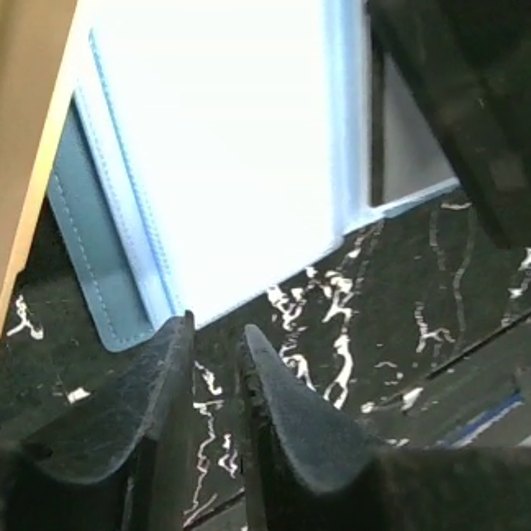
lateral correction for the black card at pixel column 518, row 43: Right
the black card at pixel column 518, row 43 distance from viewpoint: 14.6 centimeters
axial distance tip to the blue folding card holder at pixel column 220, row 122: 4.5 centimeters
